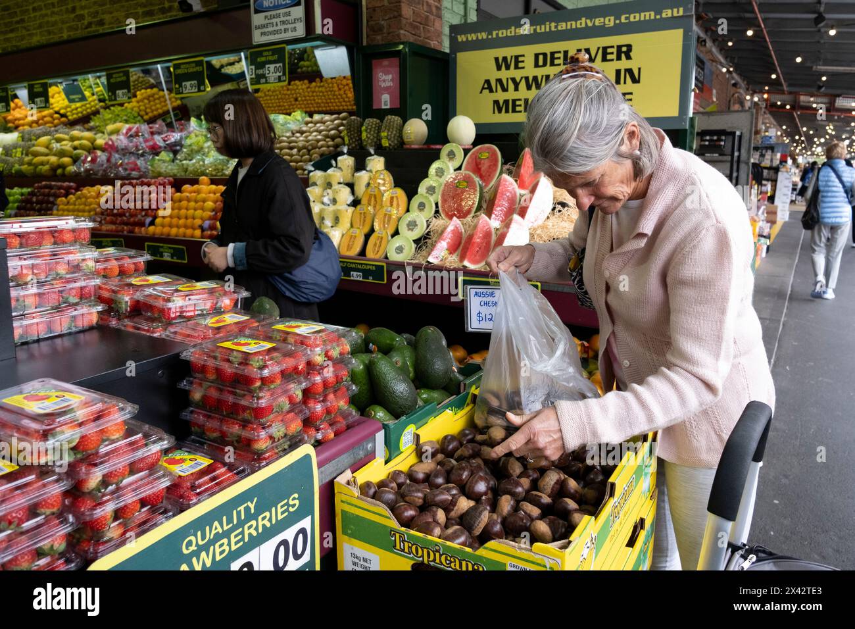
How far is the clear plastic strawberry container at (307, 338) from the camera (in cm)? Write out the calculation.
Opposite edges: (259, 330), (349, 344)
Real size: about 24.0 cm
Apparent size = sqrt((349 - 259)^2 + (344 - 330)^2) = 91 px
Focal length: about 630 px
Distance = focal length * real size / apparent size = 630 * 24.0 / 91 = 166.2 cm
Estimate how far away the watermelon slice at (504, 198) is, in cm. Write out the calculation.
Opposite edges: (512, 177), (493, 226)
Real size: about 32.5 cm
Apparent size = sqrt((512 - 493)^2 + (226 - 177)^2) = 53 px
Distance = focal length * real size / apparent size = 630 * 32.5 / 53 = 386.3 cm
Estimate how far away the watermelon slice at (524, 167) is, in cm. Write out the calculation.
Opposite edges: (522, 151), (529, 189)
Real size: about 24.8 cm
Apparent size = sqrt((529 - 522)^2 + (189 - 151)^2) = 39 px
Distance = focal length * real size / apparent size = 630 * 24.8 / 39 = 400.6 cm
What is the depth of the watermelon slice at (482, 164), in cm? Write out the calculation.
Opposite edges: (497, 147), (474, 175)
Real size: about 24.5 cm
Apparent size = sqrt((497 - 474)^2 + (175 - 147)^2) = 36 px
Distance = focal length * real size / apparent size = 630 * 24.5 / 36 = 428.8 cm
